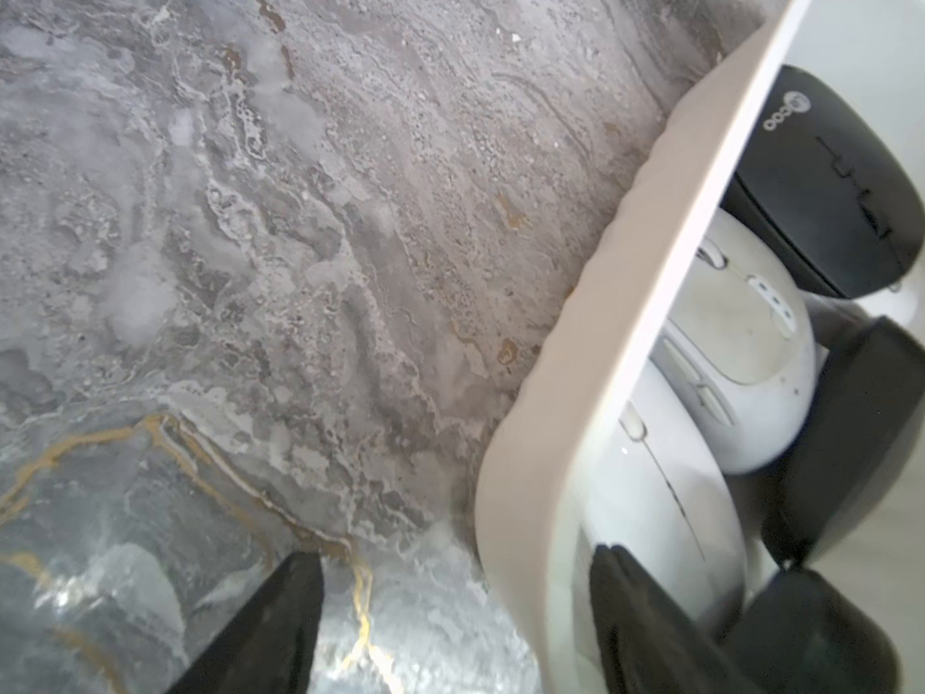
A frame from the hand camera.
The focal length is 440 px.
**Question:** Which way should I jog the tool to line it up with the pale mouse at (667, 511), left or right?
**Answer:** right

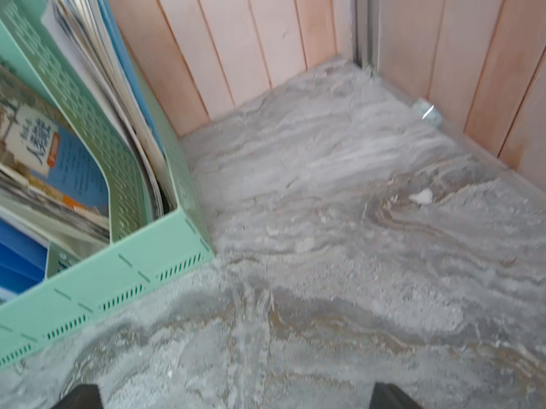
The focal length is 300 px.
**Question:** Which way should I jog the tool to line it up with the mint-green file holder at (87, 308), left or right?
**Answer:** left

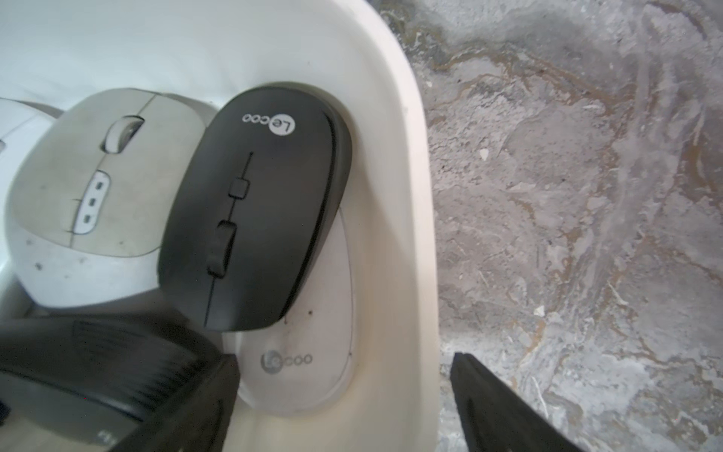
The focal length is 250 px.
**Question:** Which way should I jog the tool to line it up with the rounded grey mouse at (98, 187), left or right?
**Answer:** left

